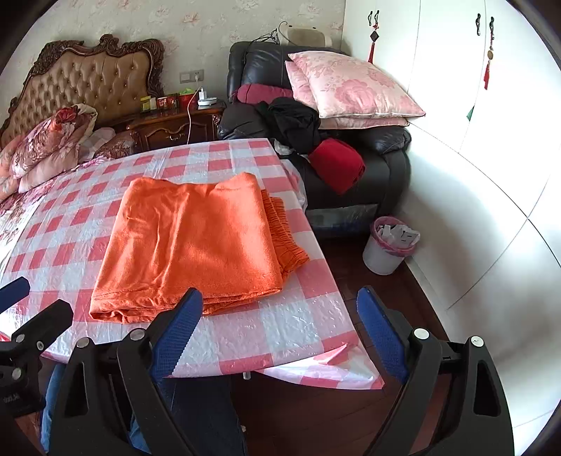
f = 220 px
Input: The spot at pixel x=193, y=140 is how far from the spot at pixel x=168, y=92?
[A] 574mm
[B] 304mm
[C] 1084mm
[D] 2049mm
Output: [A] 574mm
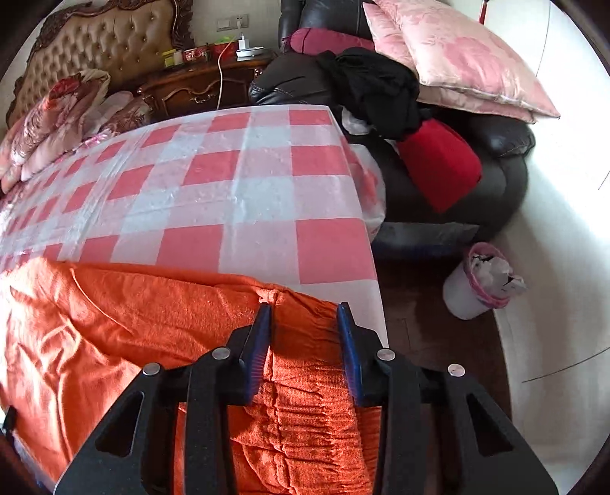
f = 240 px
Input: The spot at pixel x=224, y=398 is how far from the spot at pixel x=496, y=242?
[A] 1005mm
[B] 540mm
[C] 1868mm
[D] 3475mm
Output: [A] 1005mm
